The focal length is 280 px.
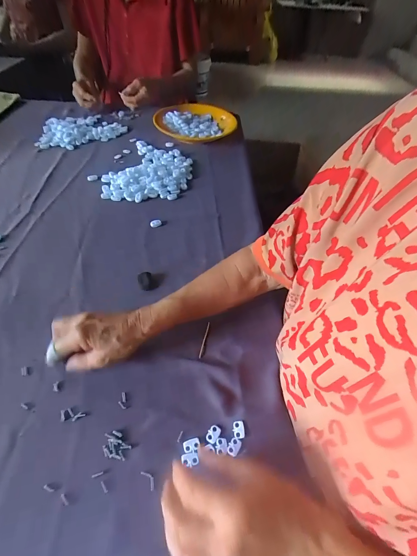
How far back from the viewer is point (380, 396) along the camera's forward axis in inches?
8.08

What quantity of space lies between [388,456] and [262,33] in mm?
2870

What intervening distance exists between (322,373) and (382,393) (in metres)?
0.055

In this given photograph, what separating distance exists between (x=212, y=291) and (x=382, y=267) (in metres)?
0.211

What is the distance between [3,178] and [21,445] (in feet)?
1.802

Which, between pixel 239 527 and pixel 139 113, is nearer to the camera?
pixel 239 527

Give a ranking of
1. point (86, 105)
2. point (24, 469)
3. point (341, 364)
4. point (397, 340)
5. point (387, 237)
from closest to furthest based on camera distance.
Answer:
1. point (397, 340)
2. point (387, 237)
3. point (341, 364)
4. point (24, 469)
5. point (86, 105)

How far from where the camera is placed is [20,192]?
60.6cm

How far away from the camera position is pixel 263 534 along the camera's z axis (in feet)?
0.678

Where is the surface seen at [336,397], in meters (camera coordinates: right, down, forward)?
(0.115, 0.108, 0.250)

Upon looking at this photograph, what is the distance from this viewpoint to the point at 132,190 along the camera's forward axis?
1.989ft

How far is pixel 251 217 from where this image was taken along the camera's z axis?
67.0cm

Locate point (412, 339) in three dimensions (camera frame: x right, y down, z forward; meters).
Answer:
(0.127, 0.039, 0.173)

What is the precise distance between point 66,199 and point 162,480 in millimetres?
546

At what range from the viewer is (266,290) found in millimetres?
399

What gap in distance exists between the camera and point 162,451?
0.312 m

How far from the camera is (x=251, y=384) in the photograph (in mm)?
368

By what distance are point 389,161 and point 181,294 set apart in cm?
25.6

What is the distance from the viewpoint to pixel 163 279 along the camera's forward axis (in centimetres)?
46.0

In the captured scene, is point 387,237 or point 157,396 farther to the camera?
point 157,396

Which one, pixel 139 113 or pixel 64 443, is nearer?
pixel 64 443

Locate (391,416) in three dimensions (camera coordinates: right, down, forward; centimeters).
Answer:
(13.1, 9.9, 19.8)

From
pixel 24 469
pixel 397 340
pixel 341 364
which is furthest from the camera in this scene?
pixel 24 469
